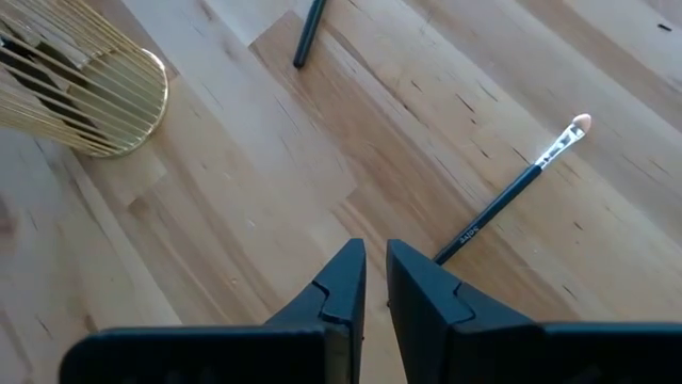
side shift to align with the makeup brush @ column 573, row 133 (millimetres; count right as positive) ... 109
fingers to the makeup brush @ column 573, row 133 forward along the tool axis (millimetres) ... 87
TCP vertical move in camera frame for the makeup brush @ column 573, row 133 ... up
